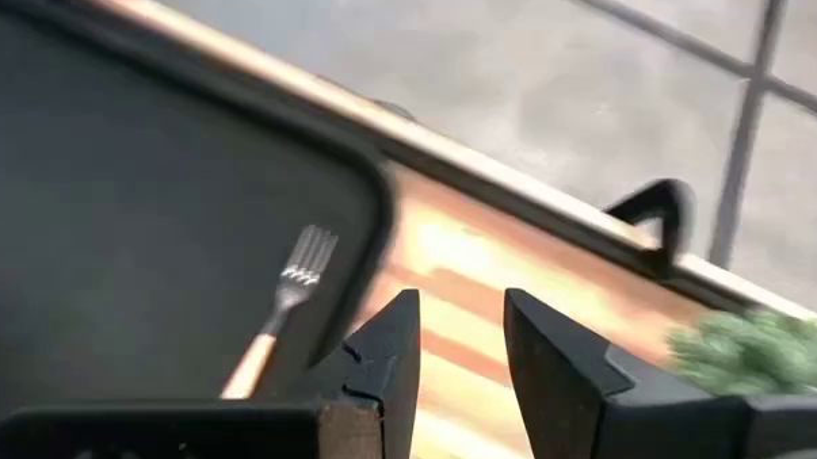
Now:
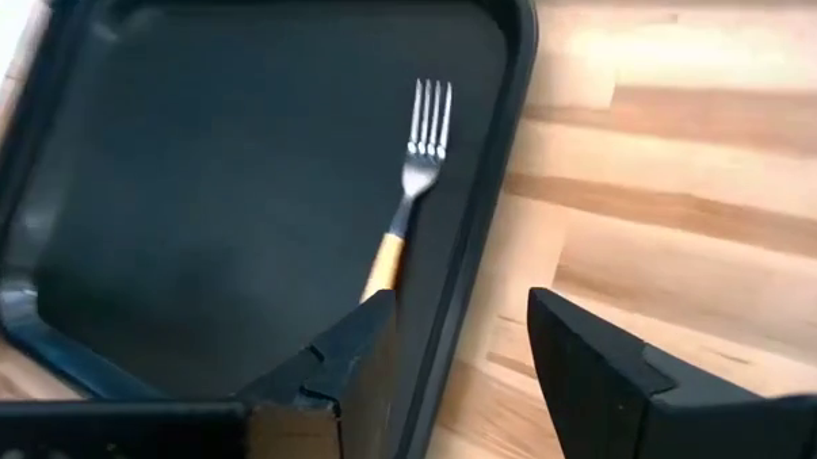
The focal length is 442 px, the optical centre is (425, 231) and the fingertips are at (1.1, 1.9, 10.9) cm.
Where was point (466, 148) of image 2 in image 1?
[331, 281]
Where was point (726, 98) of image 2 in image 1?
[490, 291]
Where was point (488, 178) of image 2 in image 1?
[349, 305]
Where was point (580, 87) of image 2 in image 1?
[413, 258]
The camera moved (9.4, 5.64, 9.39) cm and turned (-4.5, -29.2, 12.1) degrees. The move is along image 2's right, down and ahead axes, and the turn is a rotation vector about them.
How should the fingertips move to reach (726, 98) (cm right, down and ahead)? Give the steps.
Match in image 1: (490, 291)
Lens distortion: small
With the camera's turn undone = (490, 291) rotated by (4.5, 29.2, -12.1) degrees = (773, 219)
Shift in y = 219 - 98 = 121 px
Pixels from centre = 219 - 231 = -12 px
Depth = (focal length * move down - pixels from centre * move ahead) / shift = (442 * 5.64 - (-12) * 9.39) / 121 = (2492.88 - (-112.68)) / 121 = 2605.56 / 121 = 21.5 cm
Right of the camera ≈ 14.9 cm
Down from the camera ≈ -6.6 cm
From the fingertips = (right, down, depth) - fingertips = (14.9, -6.6, 21.5) - (1.1, 1.9, 10.9) = (13.8, -8.5, 10.6) cm
Between the fingers? no
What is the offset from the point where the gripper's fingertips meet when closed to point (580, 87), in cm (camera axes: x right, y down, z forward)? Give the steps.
Match in image 1: (413, 258)
Lens distortion: small
With the camera's turn undone = (413, 258) rotated by (4.5, 29.2, -12.1) degrees = (658, 200)
Shift in y = 200 - 87 = 113 px
Pixels from centre = 200 - 231 = -31 px
Depth = (focal length * move down - pixels from centre * move ahead) / shift = (442 * 5.64 - (-31) * 9.39) / 113 = (2492.88 - (-291.09)) / 113 = 2783.97 / 113 = 24.6 cm
Right of the camera = (x - centre x) * depth / focal length = (580 - 425) * 24.6 / 442 = 8.6 cm
Down from the camera = (y - centre y) * depth / focal length = (87 - 231) * 24.6 / 442 = -8.0 cm
From the fingertips = (right, down, depth) - fingertips = (8.6, -8.0, 24.6) - (1.1, 1.9, 10.9) = (7.5, -9.9, 13.7) cm
Between the fingers? no
